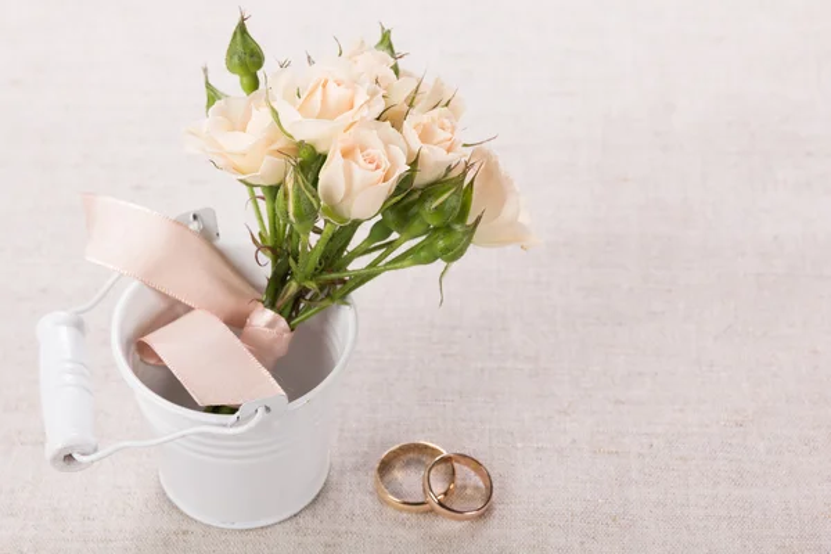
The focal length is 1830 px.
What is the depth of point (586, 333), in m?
0.580
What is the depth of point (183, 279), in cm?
49.6
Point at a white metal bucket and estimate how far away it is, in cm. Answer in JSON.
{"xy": [249, 454], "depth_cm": 49.3}
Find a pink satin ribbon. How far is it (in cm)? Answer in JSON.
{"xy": [197, 290], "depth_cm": 49.7}
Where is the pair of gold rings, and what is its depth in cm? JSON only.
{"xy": [427, 481], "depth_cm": 52.4}
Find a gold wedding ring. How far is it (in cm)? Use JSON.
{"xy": [400, 454], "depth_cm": 54.2}
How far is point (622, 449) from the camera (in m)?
0.544
